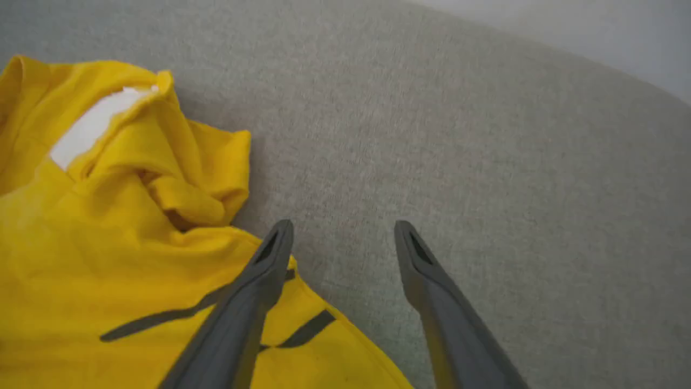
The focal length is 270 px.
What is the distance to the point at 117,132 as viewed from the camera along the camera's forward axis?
10.7 cm

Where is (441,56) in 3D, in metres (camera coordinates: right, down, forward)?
(0.080, -0.111, 0.217)

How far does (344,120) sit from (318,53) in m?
0.066

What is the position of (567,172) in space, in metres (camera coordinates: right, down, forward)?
(0.158, -0.014, 0.183)

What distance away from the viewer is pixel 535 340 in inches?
5.46

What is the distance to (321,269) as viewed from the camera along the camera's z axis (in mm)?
140

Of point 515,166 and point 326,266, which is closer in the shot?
point 326,266

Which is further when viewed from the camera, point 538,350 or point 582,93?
point 582,93

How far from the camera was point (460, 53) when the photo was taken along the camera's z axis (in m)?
0.223

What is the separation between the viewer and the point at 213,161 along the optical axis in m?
0.139

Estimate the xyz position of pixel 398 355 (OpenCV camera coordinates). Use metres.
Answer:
(0.027, 0.080, 0.130)

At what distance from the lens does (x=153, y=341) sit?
0.347ft

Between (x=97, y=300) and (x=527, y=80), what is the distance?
12.27 inches

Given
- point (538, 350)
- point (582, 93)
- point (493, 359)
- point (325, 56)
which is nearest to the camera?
point (493, 359)

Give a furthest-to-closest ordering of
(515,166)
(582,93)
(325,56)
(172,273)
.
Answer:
1. (582,93)
2. (325,56)
3. (515,166)
4. (172,273)

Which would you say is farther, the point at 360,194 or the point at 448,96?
the point at 448,96

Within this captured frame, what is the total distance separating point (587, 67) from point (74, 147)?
1.275ft

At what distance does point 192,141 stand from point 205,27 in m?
0.127

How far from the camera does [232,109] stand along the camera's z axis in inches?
6.71

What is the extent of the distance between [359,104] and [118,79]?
5.56 inches

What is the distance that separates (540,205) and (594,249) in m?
0.043

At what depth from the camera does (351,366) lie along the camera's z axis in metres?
0.113

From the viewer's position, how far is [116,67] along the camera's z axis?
0.148 metres
